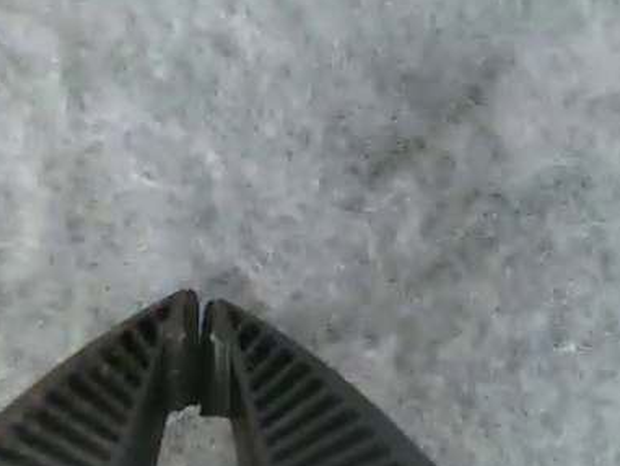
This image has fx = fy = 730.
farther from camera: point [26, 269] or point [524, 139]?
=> point [524, 139]
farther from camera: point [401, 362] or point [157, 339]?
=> point [401, 362]
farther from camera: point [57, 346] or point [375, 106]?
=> point [375, 106]
